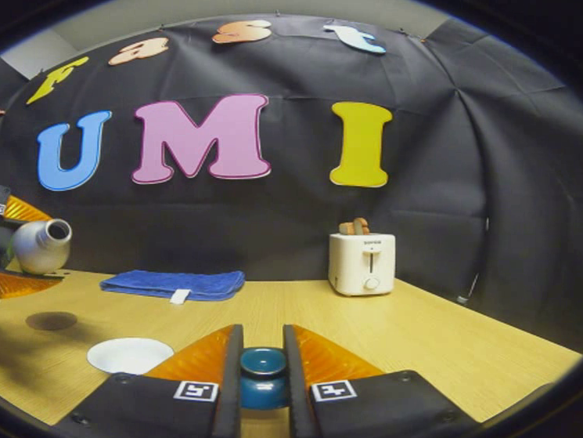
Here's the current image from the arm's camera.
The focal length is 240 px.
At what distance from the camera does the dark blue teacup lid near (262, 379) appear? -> Depth: 8.5cm.
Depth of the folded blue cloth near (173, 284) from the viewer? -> 48.1cm.
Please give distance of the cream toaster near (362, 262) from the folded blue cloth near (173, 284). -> roughly 42.4cm
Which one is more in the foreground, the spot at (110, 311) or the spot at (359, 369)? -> Going with the spot at (359, 369).
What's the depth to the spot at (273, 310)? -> 39.4cm from the camera.
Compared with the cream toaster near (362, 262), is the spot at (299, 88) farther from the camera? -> Yes
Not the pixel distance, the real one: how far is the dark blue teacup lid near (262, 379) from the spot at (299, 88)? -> About 68.0cm.
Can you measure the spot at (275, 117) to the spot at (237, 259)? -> Best guess: 44.0cm.
